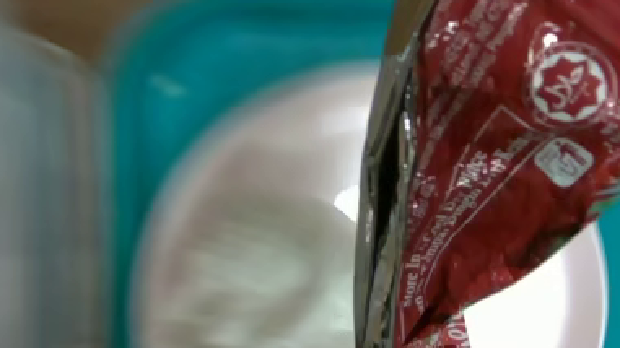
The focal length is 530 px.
depth reading for the point at (270, 116) (inches) ... 8.0
camera-to-point at (277, 148) distance (inches) ... 8.2
sensor-to-point at (336, 150) distance (inches) ... 8.4
direct distance the point at (257, 231)–the point at (147, 321) (inches) ... 2.0
range to the point at (173, 212) (inches) ... 7.8
distance from camera to the point at (147, 321) (inches) ... 7.8
the point at (257, 231) distance to camera (inches) ... 8.2
range to the point at (220, 56) (inches) ... 8.6
